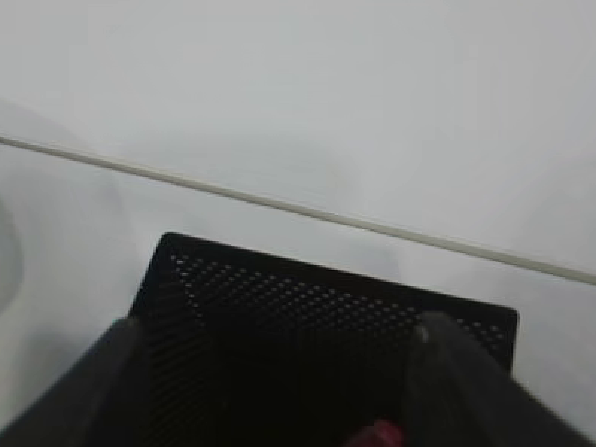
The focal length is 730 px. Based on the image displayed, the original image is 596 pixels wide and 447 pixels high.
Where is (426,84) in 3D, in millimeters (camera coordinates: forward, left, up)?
(306, -54, 59)

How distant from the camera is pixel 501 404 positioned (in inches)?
3.55

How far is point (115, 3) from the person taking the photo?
341 millimetres

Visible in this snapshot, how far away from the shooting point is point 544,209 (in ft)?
0.89

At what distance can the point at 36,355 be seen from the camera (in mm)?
254

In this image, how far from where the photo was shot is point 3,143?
0.31 meters

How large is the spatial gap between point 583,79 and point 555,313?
10.7cm

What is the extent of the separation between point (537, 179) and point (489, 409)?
206 millimetres

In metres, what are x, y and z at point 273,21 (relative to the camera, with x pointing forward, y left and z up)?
(0.329, 0.011, 0.092)

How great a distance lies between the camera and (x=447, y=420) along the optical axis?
9.8 centimetres

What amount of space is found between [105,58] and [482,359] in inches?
10.46

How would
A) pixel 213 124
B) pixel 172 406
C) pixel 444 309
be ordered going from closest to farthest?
1. pixel 444 309
2. pixel 172 406
3. pixel 213 124

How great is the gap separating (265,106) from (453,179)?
0.273ft

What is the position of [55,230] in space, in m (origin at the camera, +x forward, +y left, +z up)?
(0.280, 0.093, -0.003)

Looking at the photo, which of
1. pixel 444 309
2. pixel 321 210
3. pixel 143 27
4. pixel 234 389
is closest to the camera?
pixel 444 309

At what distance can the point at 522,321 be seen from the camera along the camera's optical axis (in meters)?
0.25

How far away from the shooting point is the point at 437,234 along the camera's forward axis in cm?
27.0

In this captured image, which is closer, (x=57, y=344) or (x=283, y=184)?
(x=57, y=344)

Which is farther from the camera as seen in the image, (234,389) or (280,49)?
(280,49)

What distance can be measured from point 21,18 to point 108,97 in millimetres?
70

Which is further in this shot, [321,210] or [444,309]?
[321,210]

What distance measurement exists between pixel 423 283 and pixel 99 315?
0.12 meters

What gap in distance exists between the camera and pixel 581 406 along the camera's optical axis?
0.773 feet
